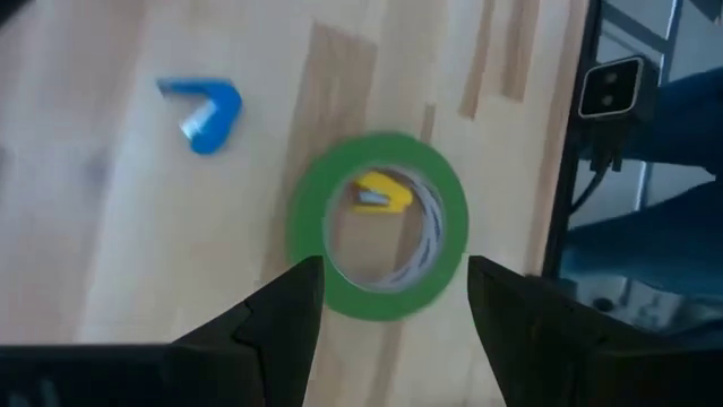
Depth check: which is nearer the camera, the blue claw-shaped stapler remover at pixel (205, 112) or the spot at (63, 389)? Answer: The spot at (63, 389) is nearer.
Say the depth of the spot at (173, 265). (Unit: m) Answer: The camera is 0.207 meters from the spot at (173, 265).
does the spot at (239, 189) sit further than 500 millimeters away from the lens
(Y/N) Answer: N
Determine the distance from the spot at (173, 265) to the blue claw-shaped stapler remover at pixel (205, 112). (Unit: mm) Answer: 87 millimeters or so.
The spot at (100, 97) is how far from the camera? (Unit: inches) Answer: Depth: 7.5 inches.
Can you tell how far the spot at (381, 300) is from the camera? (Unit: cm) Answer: I'd estimate 22.9 centimeters.
